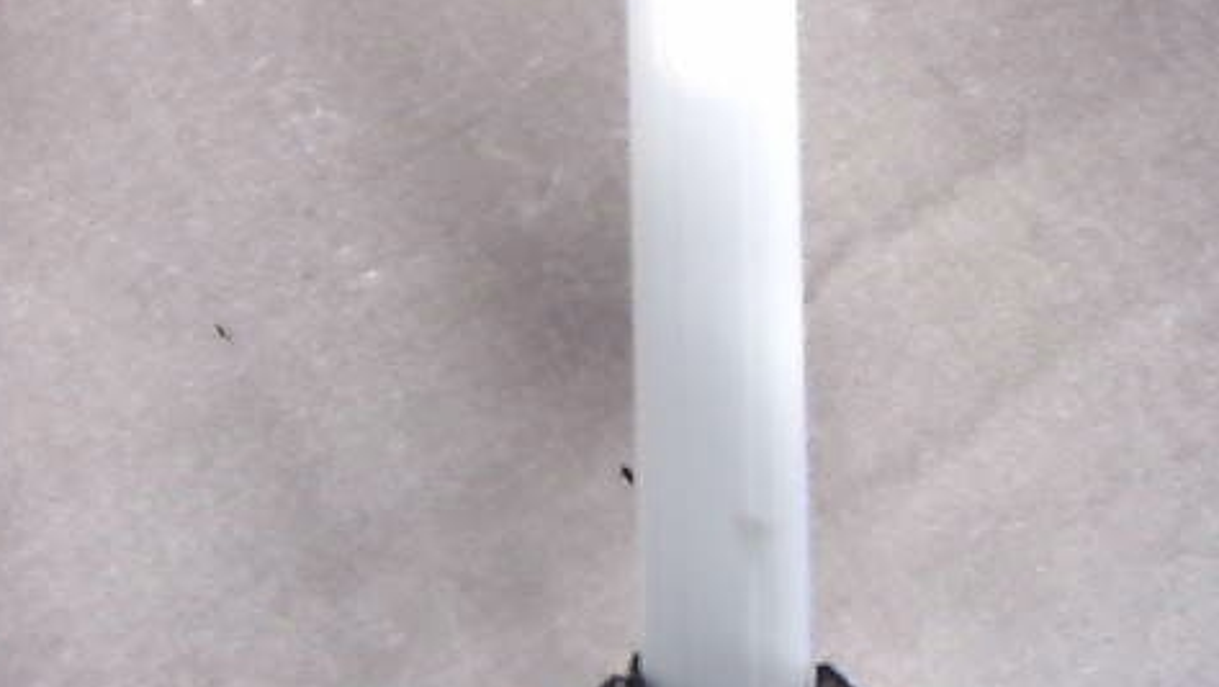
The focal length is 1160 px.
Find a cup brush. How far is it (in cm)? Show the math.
Pixel: (716, 364)
Opposite edges: (636, 457), (805, 454)
Size in pixels = √((805 − 636)² + (457 − 454)²) = 169 px
Real size ≈ 1.7 cm
Distance from the camera = focal length × real size ÷ size in pixels = 1160 × 1.7 ÷ 169 = 11.7 cm
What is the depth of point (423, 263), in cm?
34.0
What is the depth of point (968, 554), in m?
0.32
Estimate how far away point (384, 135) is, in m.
0.35
